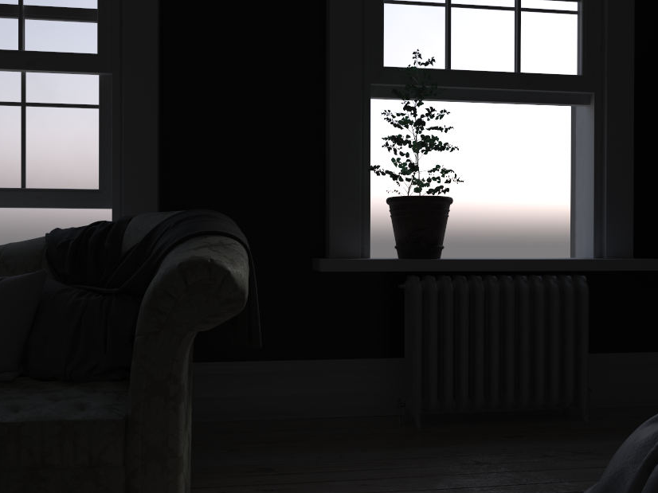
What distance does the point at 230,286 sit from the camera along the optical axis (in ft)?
7.53

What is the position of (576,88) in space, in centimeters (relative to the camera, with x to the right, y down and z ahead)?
(147, -94, 420)

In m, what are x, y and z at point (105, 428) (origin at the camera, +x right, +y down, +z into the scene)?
(-0.72, 0.59, 2.27)

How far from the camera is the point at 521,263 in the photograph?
3941 mm

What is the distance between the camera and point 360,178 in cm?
396

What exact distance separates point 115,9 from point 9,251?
1.44m

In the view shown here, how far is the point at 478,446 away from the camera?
3454 millimetres

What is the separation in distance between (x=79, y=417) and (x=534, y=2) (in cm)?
341

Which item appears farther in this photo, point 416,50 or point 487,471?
point 416,50

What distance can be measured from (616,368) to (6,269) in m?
3.47

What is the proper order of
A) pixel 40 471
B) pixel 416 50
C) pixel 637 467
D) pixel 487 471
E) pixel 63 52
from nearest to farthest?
1. pixel 637 467
2. pixel 40 471
3. pixel 487 471
4. pixel 63 52
5. pixel 416 50

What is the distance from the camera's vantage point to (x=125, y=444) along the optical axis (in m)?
2.31

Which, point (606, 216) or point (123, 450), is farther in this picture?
point (606, 216)

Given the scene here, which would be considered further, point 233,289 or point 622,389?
point 622,389

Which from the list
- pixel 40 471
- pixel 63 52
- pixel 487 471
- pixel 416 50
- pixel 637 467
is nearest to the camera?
pixel 637 467

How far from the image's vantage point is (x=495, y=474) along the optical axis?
303cm

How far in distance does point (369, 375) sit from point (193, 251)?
1.92 meters

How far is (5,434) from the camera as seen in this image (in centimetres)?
222

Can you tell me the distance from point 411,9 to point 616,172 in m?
1.55

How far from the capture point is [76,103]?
382cm

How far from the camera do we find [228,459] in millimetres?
3226

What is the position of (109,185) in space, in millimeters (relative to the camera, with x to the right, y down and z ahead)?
(-1187, -331, 3822)

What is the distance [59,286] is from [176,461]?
1.06m
